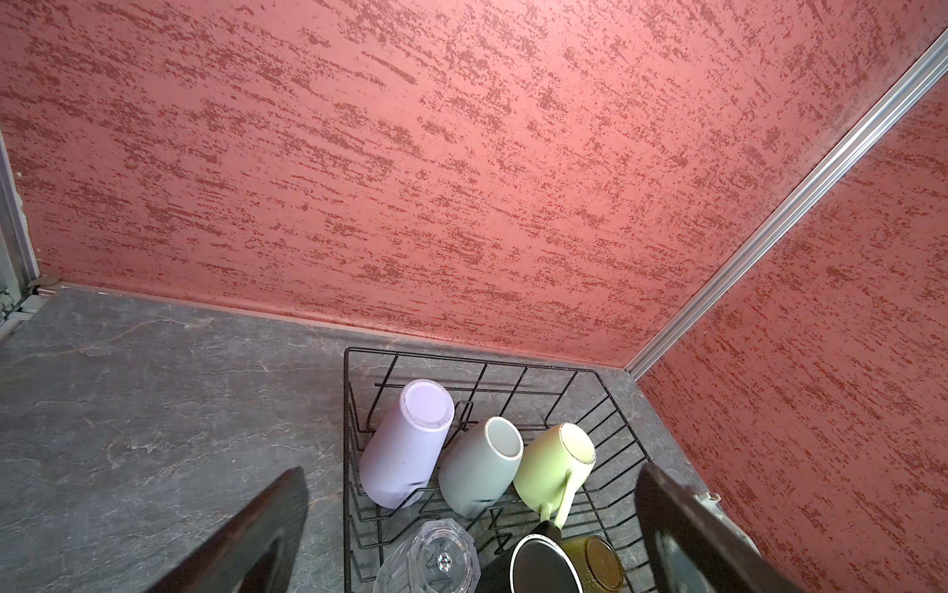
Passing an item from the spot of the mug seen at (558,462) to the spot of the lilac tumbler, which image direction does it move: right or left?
left
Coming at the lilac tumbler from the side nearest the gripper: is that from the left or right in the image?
right
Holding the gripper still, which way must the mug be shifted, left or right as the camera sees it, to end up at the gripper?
left
